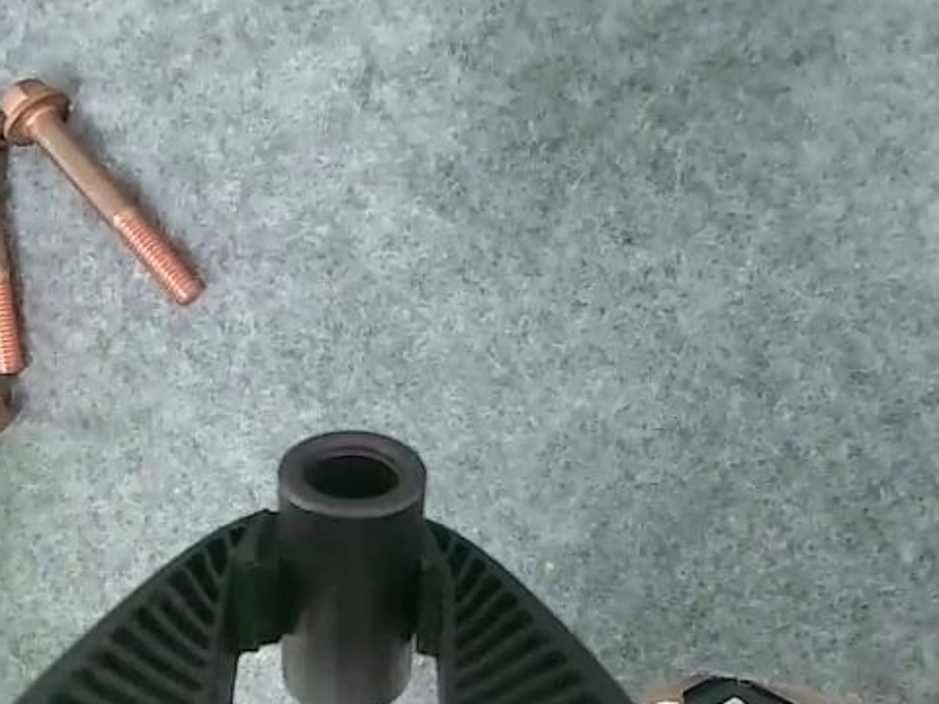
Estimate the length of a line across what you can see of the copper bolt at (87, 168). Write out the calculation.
Real size ≈ 7.3 cm
Edges: (8, 89), (203, 284)
Apparent size = sqrt((203 - 8)^2 + (284 - 89)^2) = 276 px
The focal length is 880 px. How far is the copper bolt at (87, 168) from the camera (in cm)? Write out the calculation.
Distance = focal length * real size / apparent size = 880 * 7.3 / 276 = 23.3 cm
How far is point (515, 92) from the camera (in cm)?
22.9
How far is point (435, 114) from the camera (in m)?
0.234
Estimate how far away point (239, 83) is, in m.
0.244
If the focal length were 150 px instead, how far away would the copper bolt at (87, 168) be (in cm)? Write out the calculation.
Distance = focal length * real size / apparent size = 150 * 7.3 / 276 = 4.0 cm
